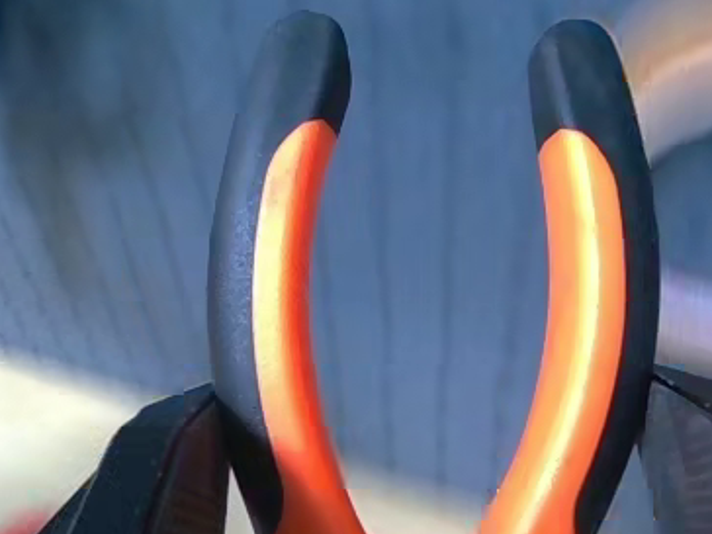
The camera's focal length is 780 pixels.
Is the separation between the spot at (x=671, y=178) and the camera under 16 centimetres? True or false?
False

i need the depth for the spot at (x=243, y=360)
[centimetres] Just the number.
8.8

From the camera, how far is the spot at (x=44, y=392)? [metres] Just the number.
0.432

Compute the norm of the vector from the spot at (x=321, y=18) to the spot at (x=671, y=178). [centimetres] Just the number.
14.2

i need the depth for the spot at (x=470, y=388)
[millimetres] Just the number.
301

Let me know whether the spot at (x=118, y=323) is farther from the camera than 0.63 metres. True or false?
False

